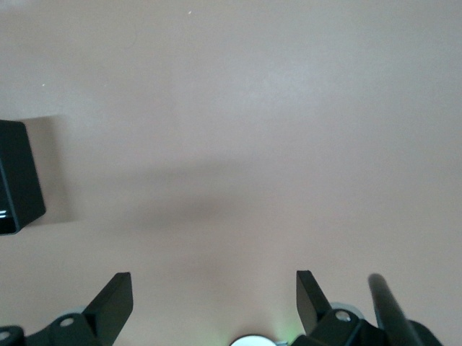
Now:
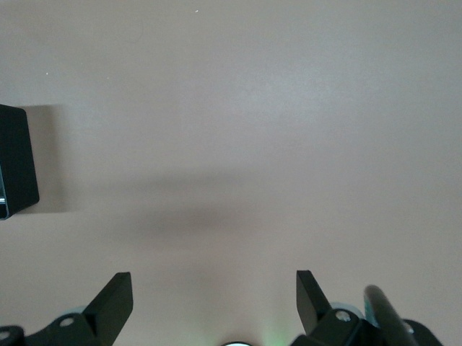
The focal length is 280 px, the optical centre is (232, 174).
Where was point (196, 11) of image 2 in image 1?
[189, 12]
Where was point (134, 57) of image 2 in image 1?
[130, 62]
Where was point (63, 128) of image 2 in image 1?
[63, 138]
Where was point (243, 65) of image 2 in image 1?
[240, 64]
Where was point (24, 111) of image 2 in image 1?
[23, 124]
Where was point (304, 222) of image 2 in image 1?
[309, 215]
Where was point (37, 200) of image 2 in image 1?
[44, 212]
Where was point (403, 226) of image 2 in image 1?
[405, 213]
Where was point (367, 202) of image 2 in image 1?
[370, 193]
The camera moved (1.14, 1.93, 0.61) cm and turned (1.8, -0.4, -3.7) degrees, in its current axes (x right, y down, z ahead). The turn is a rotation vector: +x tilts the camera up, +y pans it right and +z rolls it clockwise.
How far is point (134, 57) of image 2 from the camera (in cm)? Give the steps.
Match in image 1: (130, 62)
Lens distortion: small
With the camera's turn undone = (130, 62) rotated by (-1.8, 0.4, 3.7) degrees = (140, 66)
Disparity in y = 66 − 57 = 9 px, too small to triangulate
Depth by eye ≈ 61.1 cm
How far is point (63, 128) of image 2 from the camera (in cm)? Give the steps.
Match in image 1: (63, 138)
Lens distortion: small
With the camera's turn undone = (63, 138) rotated by (-1.8, 0.4, 3.7) degrees = (69, 136)
Disparity in y = 136 − 128 = 8 px, too small to triangulate
Depth by eye ≈ 64.4 cm
